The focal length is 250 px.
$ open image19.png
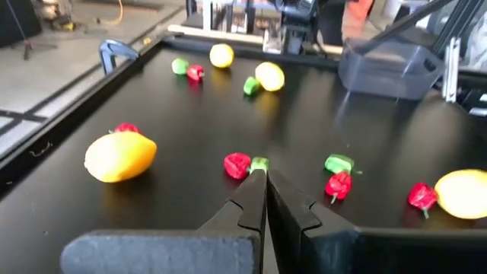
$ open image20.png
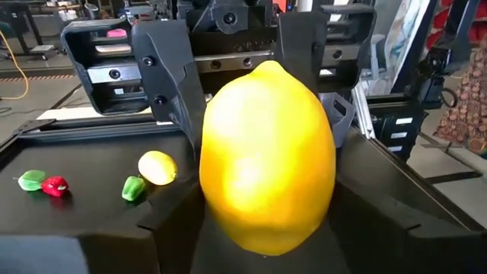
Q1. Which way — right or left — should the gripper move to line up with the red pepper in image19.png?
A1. Right.

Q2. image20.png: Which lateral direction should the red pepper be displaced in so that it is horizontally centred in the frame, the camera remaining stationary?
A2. Right.

